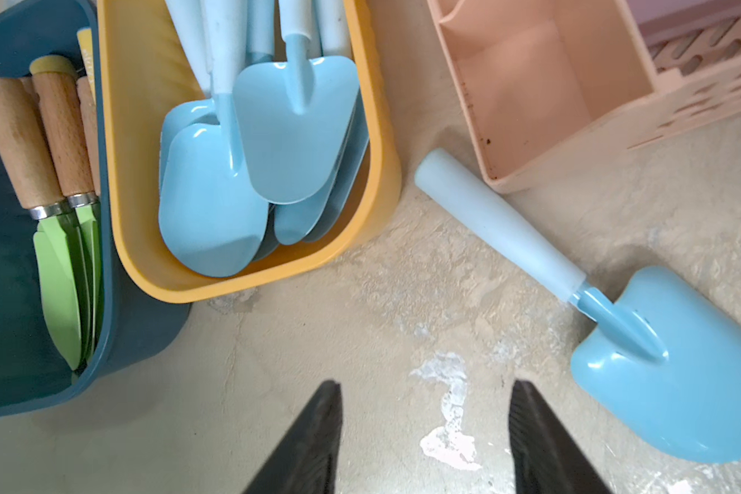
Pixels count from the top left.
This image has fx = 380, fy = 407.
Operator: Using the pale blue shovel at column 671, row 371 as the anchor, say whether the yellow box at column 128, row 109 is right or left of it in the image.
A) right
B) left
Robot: B
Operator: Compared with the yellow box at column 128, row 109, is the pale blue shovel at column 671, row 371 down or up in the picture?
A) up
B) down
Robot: B
